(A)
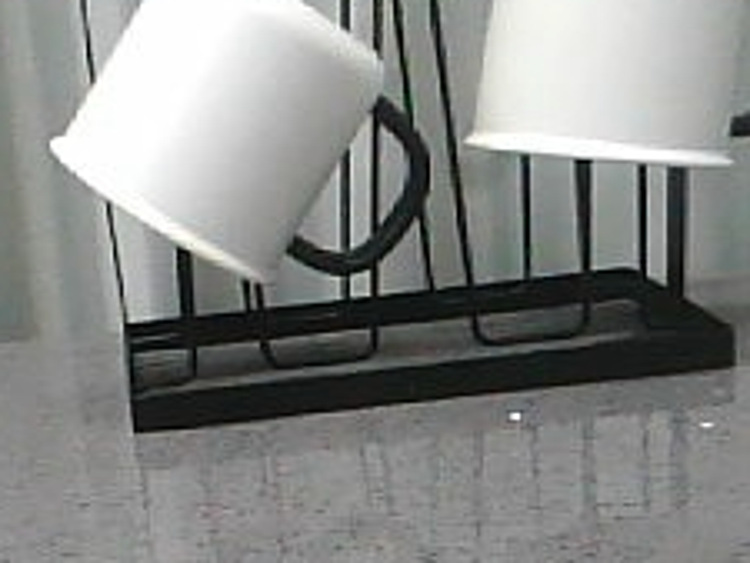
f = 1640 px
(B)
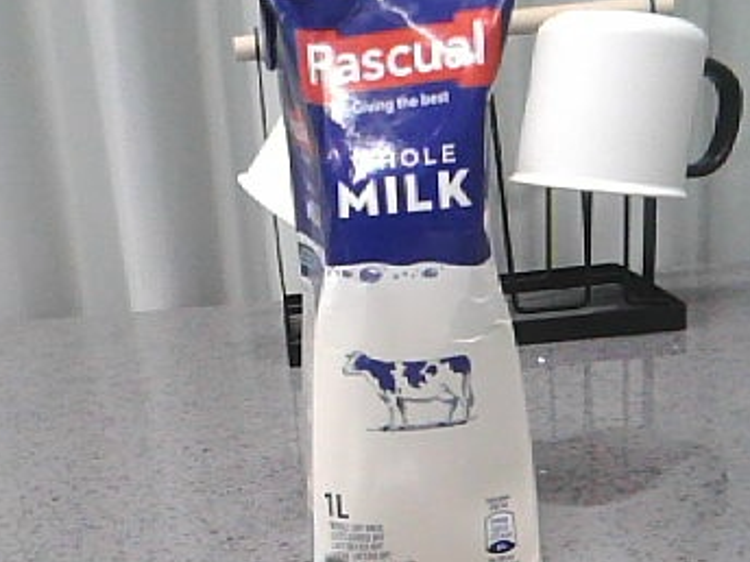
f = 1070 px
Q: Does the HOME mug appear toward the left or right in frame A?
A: left
